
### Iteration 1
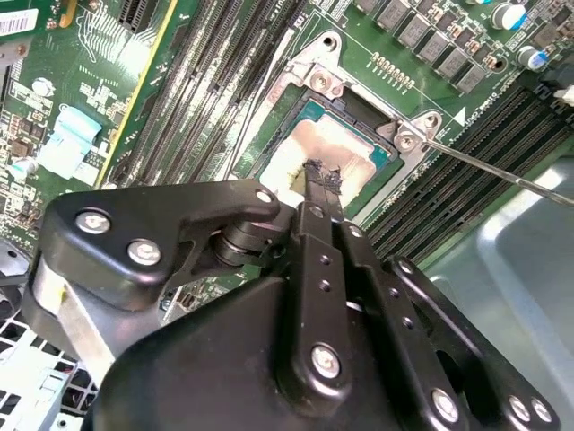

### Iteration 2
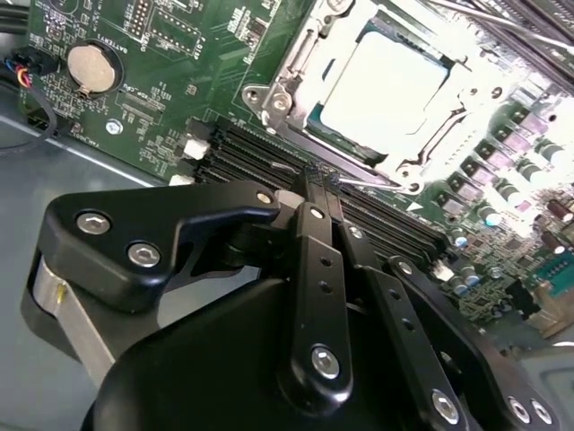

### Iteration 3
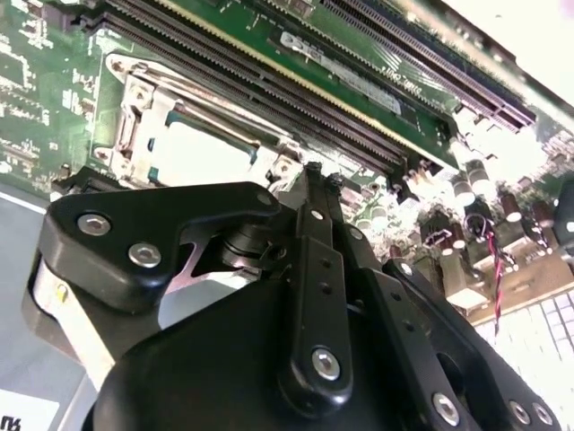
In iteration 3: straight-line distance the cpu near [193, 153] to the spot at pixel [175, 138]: 10 mm.
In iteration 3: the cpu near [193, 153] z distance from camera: 164 mm.
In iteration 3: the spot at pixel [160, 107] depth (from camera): 150 mm.
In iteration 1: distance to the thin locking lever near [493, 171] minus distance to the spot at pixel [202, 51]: -22 mm.
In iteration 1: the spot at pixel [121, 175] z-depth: 167 mm.
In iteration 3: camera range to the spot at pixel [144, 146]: 167 mm.
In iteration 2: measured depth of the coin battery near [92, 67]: 151 mm.
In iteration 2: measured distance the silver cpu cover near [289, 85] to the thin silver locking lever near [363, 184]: 64 mm.
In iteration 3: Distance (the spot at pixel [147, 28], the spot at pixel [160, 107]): 30 mm.
